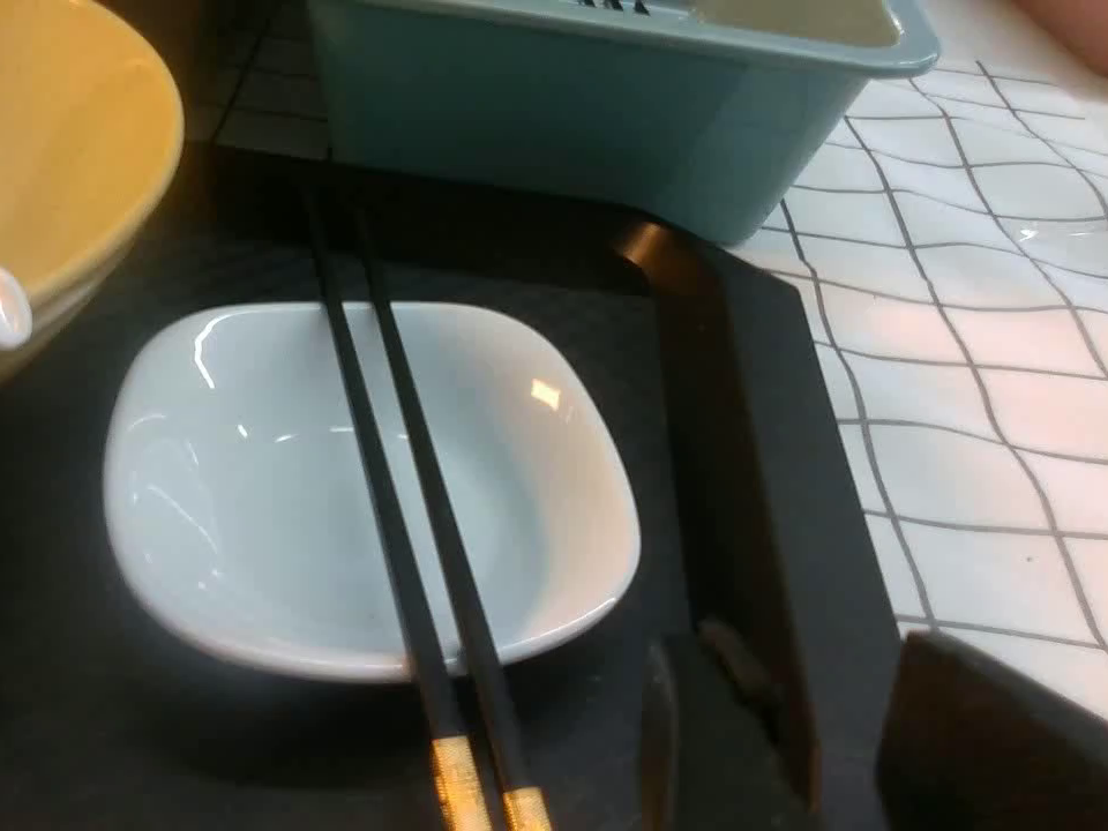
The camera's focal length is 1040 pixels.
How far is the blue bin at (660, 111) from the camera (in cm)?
33.3
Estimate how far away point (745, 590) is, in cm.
24.4
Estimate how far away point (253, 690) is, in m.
0.218
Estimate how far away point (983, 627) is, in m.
0.251
